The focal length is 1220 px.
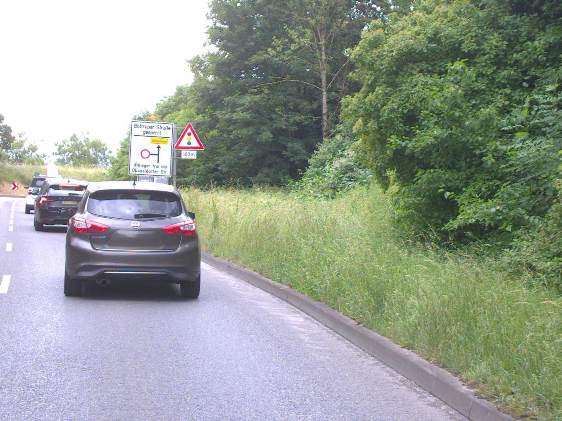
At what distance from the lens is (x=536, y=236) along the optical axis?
1516 cm

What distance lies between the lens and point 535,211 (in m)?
15.5

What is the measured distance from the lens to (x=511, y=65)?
18144 mm

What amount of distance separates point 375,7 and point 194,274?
43.2 metres

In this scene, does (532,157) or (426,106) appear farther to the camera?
(426,106)

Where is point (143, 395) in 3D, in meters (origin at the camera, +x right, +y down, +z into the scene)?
(-1.01, 1.35, 8.93)

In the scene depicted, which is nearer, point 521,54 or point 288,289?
point 288,289

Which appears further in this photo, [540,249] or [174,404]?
[540,249]

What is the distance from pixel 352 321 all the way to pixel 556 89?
20.2 feet

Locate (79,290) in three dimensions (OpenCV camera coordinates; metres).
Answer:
(-2.57, 1.02, 15.55)

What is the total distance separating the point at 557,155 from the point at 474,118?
1252mm

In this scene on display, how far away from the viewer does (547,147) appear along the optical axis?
56.7 feet

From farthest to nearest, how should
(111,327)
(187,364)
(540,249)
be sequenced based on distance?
(540,249) > (111,327) > (187,364)

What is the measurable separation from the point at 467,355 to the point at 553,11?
10.5 metres

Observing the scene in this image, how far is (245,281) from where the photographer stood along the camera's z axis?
19095mm

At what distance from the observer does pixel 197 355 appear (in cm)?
1090

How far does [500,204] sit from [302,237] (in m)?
2.93

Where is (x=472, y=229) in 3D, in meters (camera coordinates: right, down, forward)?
(2.80, 0.27, 17.83)

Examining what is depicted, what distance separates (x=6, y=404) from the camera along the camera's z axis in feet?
27.3

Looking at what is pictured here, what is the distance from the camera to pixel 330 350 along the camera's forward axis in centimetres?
1154

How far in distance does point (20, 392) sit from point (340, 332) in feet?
15.3

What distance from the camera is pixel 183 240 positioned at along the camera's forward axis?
50.2 ft

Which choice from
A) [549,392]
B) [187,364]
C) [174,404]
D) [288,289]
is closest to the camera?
[549,392]
